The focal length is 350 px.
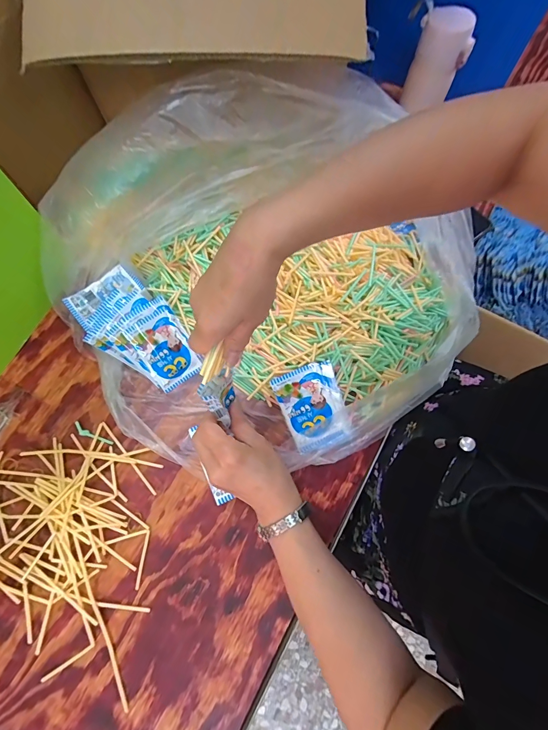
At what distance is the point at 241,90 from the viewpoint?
0.412 metres

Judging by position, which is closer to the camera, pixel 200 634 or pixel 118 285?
pixel 200 634

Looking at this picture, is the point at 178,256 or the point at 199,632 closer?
the point at 199,632

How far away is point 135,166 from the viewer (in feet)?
1.379

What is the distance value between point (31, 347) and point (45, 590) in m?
0.332

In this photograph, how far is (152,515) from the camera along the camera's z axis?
0.448 m

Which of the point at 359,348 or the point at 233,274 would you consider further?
the point at 359,348

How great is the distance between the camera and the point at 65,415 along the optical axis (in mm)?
493

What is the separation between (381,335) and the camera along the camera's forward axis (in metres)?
0.483

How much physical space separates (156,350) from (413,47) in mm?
674

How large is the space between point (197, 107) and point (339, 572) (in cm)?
52.9

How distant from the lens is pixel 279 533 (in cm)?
33.3

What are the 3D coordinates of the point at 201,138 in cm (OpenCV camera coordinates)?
(-8.8, -27.5, 42.1)

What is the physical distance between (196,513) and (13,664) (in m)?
0.253

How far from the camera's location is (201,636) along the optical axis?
1.331 feet

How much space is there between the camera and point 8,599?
417 millimetres

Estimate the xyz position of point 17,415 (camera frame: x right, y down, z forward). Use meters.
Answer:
(-0.363, 0.072, 0.492)

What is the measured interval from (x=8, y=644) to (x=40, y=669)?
0.048 m

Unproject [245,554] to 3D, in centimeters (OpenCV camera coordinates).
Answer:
(-3.5, 23.6, 43.3)

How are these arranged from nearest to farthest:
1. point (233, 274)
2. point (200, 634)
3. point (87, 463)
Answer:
1. point (233, 274)
2. point (200, 634)
3. point (87, 463)

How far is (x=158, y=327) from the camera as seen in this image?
1.578ft

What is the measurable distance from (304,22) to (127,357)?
1.592ft

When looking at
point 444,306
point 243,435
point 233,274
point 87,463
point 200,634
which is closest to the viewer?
point 233,274
